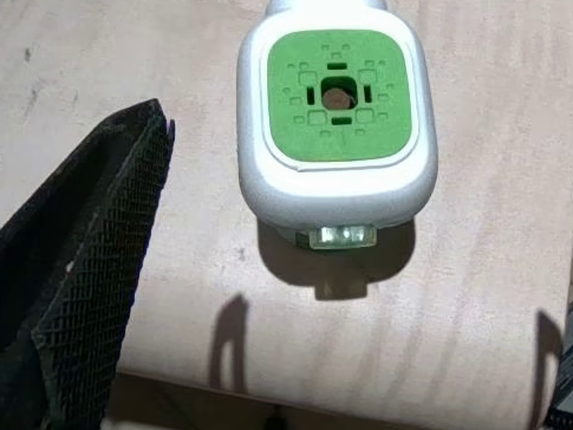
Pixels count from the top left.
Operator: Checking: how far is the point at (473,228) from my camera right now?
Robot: 10.2 in
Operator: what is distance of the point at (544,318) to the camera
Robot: 9.9 in
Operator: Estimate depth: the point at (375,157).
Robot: 7.2 in
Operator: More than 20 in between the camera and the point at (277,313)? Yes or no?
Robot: no
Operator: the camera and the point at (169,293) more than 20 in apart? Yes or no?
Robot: no
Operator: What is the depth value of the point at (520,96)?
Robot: 10.8 in
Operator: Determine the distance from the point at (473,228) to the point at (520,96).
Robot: 2.2 in
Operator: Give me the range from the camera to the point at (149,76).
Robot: 10.9 in
